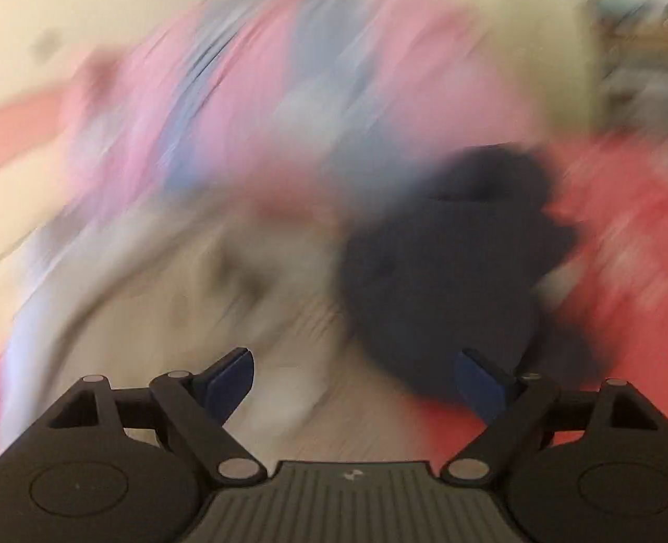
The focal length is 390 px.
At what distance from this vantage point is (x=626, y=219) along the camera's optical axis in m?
0.48

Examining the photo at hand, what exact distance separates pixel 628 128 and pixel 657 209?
108.5 cm

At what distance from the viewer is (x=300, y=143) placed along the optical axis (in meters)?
0.57

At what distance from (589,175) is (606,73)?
1162 mm

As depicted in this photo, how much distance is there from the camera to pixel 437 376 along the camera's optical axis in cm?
33.2

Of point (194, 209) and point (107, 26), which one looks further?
point (107, 26)

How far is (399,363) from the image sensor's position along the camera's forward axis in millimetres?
353

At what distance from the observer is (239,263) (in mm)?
454

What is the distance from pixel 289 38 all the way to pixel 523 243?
465 millimetres

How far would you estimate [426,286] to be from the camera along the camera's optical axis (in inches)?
15.66

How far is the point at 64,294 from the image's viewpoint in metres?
0.32

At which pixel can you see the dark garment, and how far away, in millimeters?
(451,267), 405 millimeters

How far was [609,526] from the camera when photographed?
37mm

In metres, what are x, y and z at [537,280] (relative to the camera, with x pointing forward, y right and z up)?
(0.384, 0.219, -0.010)

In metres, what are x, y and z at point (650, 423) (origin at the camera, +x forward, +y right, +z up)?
(0.058, 0.066, -0.033)

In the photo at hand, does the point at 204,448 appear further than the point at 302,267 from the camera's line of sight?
No

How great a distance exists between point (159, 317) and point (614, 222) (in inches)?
24.32
